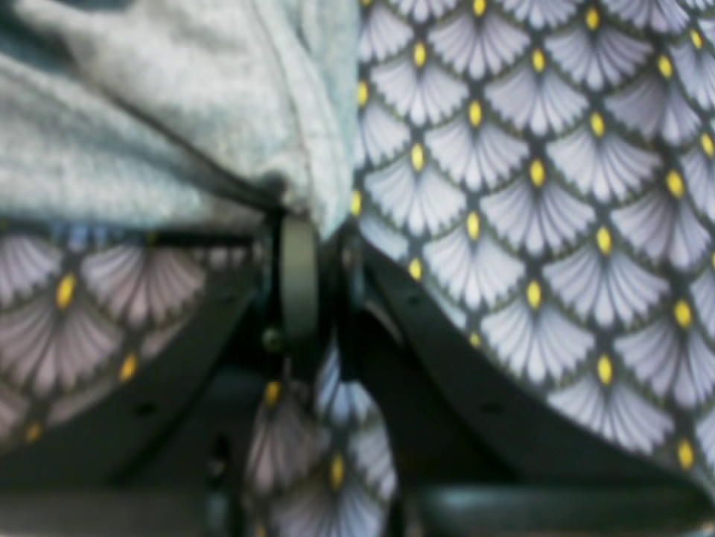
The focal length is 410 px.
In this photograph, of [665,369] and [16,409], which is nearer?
[16,409]

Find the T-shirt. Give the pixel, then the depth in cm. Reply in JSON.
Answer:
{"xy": [129, 136], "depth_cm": 10.6}

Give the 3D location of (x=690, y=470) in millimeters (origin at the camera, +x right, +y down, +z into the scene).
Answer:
(97, 59, 126)

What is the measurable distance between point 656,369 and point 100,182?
16.9 centimetres

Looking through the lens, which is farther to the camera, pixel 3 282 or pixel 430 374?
pixel 3 282

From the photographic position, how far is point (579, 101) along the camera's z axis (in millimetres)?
144

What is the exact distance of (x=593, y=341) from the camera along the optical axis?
0.13m

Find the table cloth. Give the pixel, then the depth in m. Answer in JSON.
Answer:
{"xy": [553, 186], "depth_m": 0.137}

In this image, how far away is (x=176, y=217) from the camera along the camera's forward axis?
107 millimetres

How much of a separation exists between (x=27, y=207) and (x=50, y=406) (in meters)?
0.05

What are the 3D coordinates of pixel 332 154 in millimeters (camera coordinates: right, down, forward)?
(-7, -31, 110)

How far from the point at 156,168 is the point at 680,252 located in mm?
162

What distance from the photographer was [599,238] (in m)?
0.14

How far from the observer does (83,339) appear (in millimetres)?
103

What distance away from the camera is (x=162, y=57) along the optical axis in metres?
0.11

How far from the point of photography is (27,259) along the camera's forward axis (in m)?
0.10

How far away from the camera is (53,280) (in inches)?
4.12

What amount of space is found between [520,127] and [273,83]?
0.08m

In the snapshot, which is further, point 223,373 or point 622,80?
point 622,80
